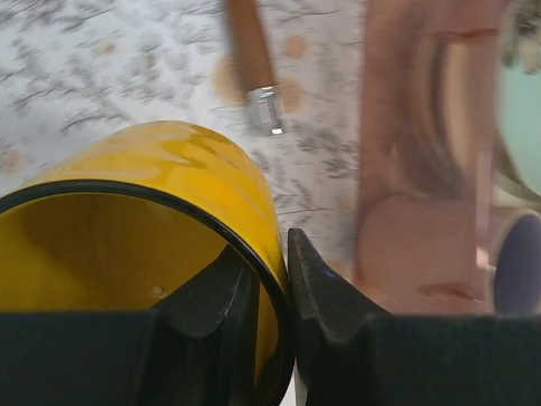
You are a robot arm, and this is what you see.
**Question:** Point 202,16 and point 195,152: distance? I need it in inches.
**Answer:** 8.3 in.

**Question:** Looking at this photo, would you say point 67,17 is nearer to the camera than point 473,269? (yes/no)
**Answer:** No.

**Question:** what is distance of point 195,152 to the camera
I need it in inches.
**Answer:** 5.4 in.

**Question:** So how far away from us is point 104,287 in this picture? I need it in inches.
**Answer:** 6.7 in.

**Question:** Along the viewing direction, how far away is point 373,143? I need it in inches.
**Answer:** 14.8 in.

**Question:** How long would a straight line from point 67,17 to point 373,143 be? I need it in inches.
**Answer:** 9.9 in.

**Question:** Is point 202,16 nearer than 26 in to the camera or not? (yes/no)
**Answer:** Yes.

**Question:** Estimate how far from the lens point 95,12 is. I need it in inches.
**Answer:** 11.1 in.

